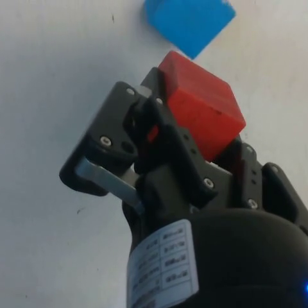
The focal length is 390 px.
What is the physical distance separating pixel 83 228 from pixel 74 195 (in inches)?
2.38

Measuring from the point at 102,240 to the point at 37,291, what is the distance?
155mm

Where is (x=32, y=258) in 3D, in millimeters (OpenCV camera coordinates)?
(-172, 148, 547)

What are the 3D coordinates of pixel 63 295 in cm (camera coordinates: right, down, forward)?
(-14.1, 22.1, 60.5)

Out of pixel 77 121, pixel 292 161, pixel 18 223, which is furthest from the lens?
pixel 18 223

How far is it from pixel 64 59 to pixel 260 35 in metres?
0.18

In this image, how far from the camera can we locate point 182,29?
31.2 cm

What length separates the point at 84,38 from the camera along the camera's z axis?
0.36m

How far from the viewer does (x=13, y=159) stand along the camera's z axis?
441 mm

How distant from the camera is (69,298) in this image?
60.9 cm

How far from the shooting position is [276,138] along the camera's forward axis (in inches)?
17.52

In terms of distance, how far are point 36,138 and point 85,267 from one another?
234 millimetres

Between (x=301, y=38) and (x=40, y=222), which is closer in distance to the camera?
(x=301, y=38)

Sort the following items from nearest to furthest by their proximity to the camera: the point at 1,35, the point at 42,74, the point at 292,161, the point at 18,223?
1. the point at 1,35
2. the point at 42,74
3. the point at 292,161
4. the point at 18,223

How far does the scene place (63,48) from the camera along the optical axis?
367 millimetres

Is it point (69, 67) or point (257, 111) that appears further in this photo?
point (257, 111)

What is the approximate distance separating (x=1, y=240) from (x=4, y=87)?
0.23 meters

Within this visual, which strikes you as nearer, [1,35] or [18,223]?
[1,35]

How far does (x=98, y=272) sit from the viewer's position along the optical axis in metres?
0.57

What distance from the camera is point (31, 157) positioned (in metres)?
0.44

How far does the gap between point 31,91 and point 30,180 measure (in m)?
0.12

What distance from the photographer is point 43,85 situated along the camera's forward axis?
38.8 centimetres

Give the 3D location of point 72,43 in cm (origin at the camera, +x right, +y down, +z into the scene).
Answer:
(-7.6, -10.2, 36.4)
